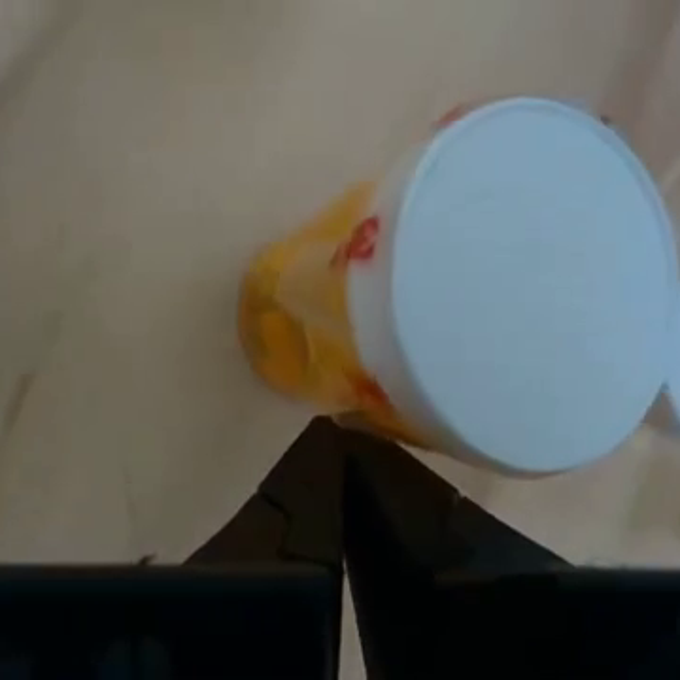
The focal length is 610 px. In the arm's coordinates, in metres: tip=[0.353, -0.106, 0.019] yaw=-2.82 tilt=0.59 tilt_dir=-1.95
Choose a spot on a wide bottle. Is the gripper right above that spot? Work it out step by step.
Wide bottle: pixel (473, 293)
Spot straight below the gripper: (344, 452)
Gap right in the picture: about -0.007 m (measured parallel to the ground, though from here the point appears right of the landing spot)
Gap up in the picture: about 0.021 m
Picture right, in the arm's axes = (cos(yaw), sin(yaw)) = (cos(-2.82), sin(-2.82)) = (-0.949, -0.316)
Picture up, in the arm's axes = (-sin(yaw), cos(yaw)) = (0.316, -0.949)
Move = gap right * picture right + gap up * picture up = -0.007 * (-0.949, -0.316) + 0.021 * (0.316, -0.949) = (0.013, -0.018) m
New position = tip + move = (0.353, -0.106) + (0.013, -0.018) = (0.366, -0.124) m
Length of the move = sqrt(0.013^2 + (-0.018)^2) = 0.022 m
Lined up (within 0.02 m)? 0.022 >= 0.02, so no
